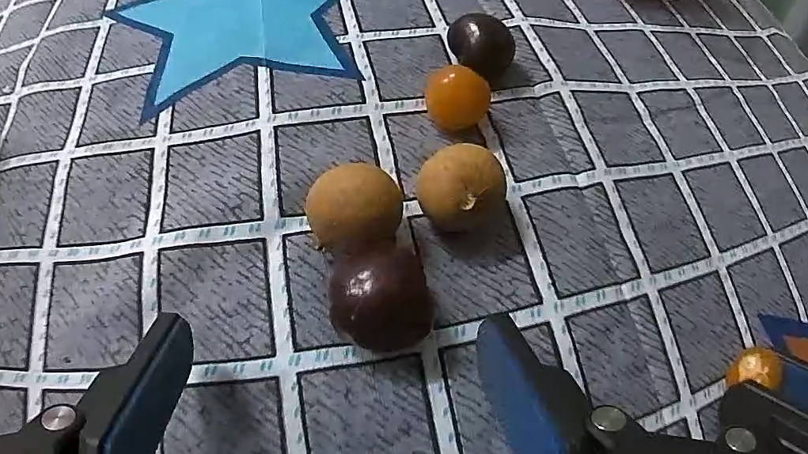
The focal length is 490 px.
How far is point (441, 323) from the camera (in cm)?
13.1
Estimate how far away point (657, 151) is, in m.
0.16
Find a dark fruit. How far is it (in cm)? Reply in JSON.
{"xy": [378, 295], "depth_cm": 11.5}
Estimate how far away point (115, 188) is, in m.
0.16
